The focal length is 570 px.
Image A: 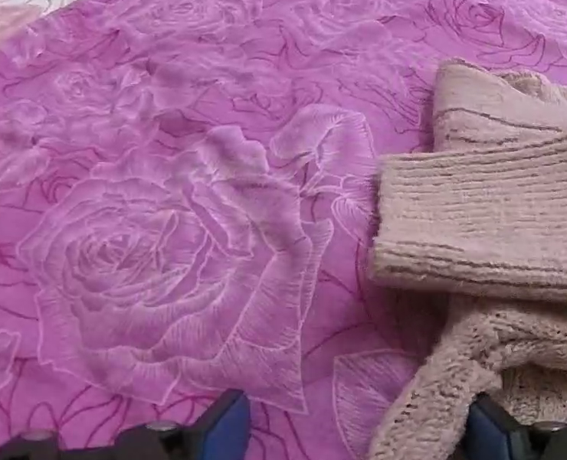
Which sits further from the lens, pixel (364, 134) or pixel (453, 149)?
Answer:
It's pixel (364, 134).
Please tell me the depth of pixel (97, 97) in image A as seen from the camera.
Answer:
Pixel (97, 97) in image A sits about 289 millimetres away.
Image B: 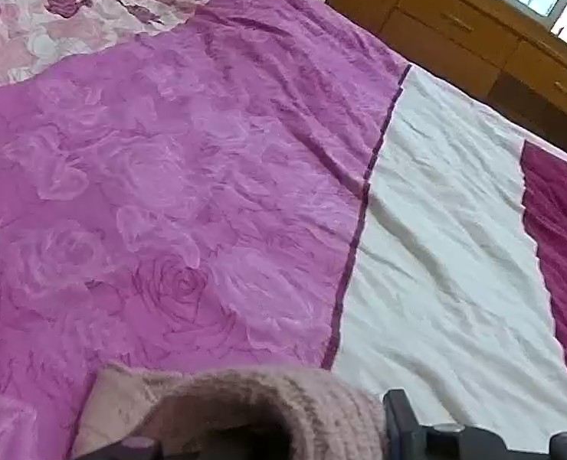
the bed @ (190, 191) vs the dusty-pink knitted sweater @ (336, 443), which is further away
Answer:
The bed is the farther one.
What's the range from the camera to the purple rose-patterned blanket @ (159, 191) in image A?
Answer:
Around 227 millimetres.
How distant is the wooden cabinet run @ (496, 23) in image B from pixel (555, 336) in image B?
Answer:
roughly 1948 millimetres
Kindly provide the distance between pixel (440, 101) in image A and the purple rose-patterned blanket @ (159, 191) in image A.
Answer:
That's roughly 125 millimetres.
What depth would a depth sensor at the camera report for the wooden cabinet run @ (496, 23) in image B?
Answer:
About 2198 millimetres from the camera.
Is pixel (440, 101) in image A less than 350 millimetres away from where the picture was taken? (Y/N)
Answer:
Y
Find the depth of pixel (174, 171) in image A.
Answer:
Looks like 236 millimetres.
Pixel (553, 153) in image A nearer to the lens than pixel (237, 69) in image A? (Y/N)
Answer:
Y
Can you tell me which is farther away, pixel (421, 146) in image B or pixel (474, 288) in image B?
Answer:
Pixel (421, 146) in image B sits farther back.
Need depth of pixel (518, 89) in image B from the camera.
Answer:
That's 2287 millimetres.
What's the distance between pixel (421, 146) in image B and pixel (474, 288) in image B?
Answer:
Straight line: 336 millimetres.
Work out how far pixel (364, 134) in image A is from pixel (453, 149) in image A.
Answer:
Just about 55 millimetres.
